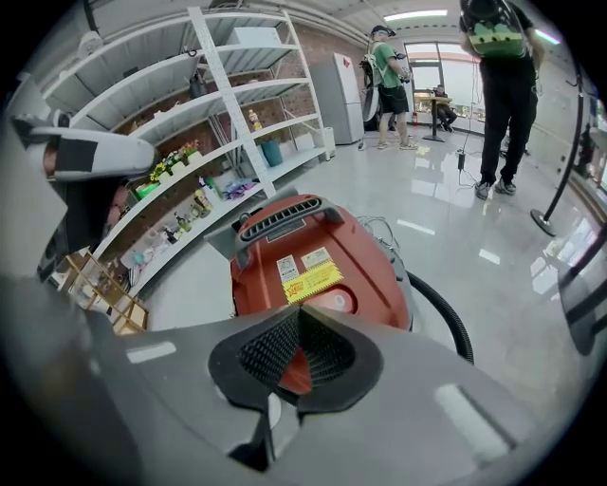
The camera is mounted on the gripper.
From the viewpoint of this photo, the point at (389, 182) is 890 mm away.
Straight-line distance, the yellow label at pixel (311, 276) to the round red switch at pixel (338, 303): 34 mm.
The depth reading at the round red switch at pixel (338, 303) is 114 mm.
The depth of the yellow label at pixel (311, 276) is 132 mm.
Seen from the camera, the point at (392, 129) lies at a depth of 2219 mm.
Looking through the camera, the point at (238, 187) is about 1040 mm away.
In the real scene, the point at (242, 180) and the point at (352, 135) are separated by 1769 mm, point to point.
